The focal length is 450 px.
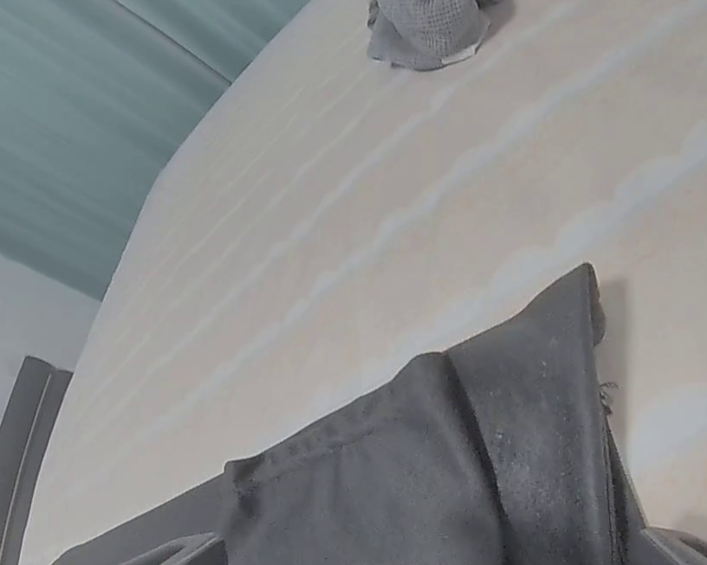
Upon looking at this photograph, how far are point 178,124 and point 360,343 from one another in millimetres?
1769

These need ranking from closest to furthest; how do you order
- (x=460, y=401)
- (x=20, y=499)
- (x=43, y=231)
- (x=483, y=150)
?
(x=460, y=401), (x=483, y=150), (x=20, y=499), (x=43, y=231)

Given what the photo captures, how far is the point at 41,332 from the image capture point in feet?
7.216

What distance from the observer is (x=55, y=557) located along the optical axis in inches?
20.02

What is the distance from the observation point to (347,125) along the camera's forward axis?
36.4 centimetres

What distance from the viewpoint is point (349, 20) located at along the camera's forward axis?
23.05 inches

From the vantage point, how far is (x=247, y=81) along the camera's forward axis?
40.99 inches

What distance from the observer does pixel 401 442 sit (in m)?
0.148

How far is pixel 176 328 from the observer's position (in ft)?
1.486

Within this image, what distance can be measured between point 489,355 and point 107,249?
2475mm

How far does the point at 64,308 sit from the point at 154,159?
3.725 ft

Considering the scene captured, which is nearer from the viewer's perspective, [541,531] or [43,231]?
[541,531]

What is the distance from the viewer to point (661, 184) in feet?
0.424

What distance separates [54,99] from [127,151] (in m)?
0.369

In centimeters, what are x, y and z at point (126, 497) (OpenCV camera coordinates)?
(-21.0, 18.8, 36.4)

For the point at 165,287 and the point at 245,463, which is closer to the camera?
the point at 245,463

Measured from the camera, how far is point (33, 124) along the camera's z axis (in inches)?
65.34

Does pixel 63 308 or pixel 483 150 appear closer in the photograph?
pixel 483 150

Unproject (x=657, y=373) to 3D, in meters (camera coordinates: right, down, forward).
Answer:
(0.083, 0.024, 0.105)

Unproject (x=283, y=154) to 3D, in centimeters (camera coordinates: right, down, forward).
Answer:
(-7.2, -13.0, 45.6)

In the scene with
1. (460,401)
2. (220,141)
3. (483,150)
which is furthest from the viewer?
(220,141)

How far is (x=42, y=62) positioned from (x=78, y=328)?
1.432m

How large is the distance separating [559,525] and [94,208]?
2.355 meters
